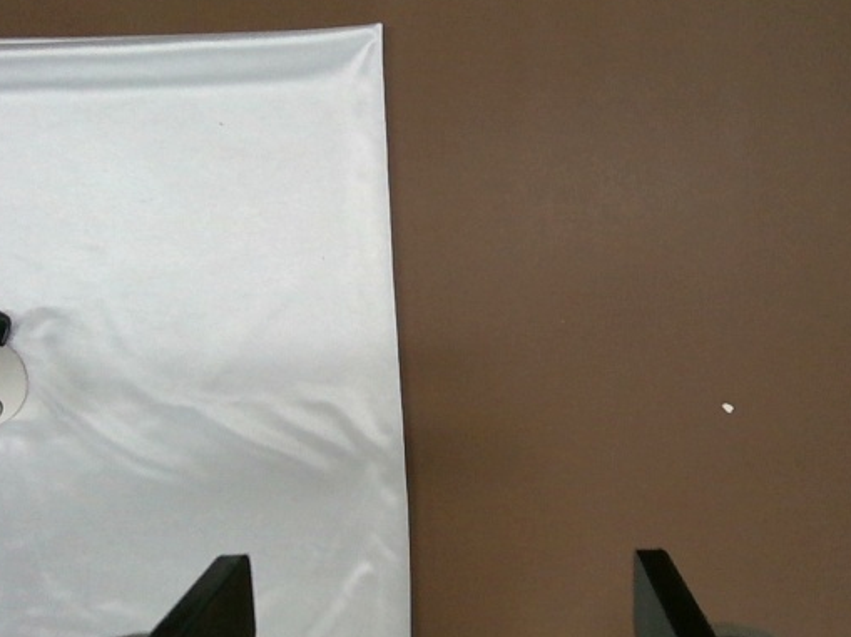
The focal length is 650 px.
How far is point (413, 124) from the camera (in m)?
0.575
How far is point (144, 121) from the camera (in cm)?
57.4
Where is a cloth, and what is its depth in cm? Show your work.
Position in the image: (171, 201)
Opposite edges: (29, 375), (397, 375)
Size in the image = 397 - 29 = 368 px
True size ≈ 34.6 cm
Depth = focal length * true size / size in the image = 650 * 34.6 / 368 = 61.1 cm
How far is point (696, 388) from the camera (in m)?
0.597
